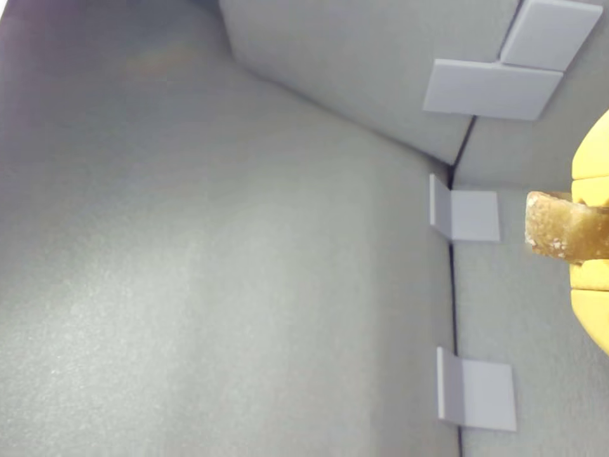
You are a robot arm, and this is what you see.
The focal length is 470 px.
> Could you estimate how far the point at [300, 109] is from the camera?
53.1 cm.
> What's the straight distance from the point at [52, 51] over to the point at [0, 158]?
11.7 cm.
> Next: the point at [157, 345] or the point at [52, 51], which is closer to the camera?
The point at [157, 345].
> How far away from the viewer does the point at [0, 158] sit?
35.3 cm.
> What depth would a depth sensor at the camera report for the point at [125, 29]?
46.0 cm.
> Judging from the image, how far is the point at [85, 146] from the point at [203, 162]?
9.6 cm.
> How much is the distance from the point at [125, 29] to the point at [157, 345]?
30.1 cm.
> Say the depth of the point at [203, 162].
43.5 cm.
